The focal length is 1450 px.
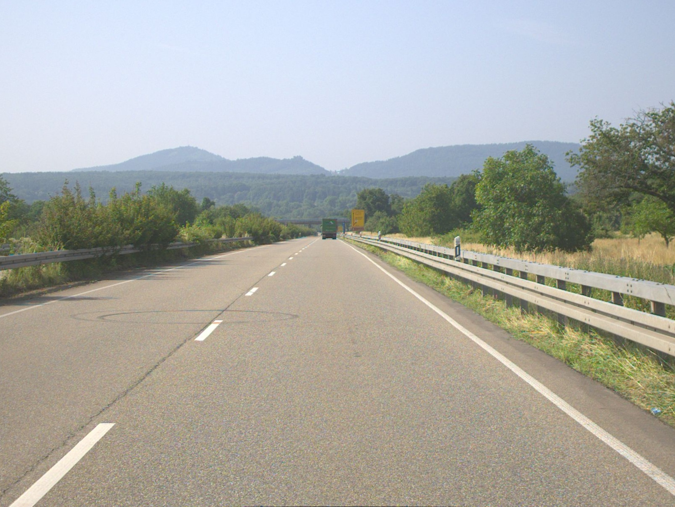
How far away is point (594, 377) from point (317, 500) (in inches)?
278

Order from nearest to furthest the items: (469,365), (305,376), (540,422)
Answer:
(540,422) < (305,376) < (469,365)

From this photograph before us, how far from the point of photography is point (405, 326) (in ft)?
70.8

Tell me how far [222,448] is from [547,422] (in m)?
2.77

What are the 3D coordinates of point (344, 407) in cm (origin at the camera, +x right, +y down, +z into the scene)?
(5, 128, 1214)

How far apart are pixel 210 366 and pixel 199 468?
647cm

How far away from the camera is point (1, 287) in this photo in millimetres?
30650

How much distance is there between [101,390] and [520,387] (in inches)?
154

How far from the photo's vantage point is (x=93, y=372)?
1490cm

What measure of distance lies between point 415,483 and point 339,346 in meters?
9.41

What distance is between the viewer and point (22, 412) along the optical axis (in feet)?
38.6

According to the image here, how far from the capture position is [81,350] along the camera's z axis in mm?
17455

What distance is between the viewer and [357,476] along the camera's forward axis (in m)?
8.86

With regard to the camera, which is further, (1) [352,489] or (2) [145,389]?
(2) [145,389]

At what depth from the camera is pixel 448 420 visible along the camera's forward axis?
11394 millimetres

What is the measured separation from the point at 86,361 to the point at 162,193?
41.4 metres

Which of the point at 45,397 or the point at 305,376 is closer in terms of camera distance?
the point at 45,397

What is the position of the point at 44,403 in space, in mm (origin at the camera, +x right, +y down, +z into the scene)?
(-2506, 1274, 12394)

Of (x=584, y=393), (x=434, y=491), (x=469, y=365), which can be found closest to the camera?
(x=434, y=491)

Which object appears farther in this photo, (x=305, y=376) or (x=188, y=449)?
(x=305, y=376)

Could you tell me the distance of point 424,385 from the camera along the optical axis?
13806 millimetres

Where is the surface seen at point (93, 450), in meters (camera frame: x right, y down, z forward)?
(-1.67, 1.33, 9.86)

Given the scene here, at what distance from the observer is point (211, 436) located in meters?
10.6
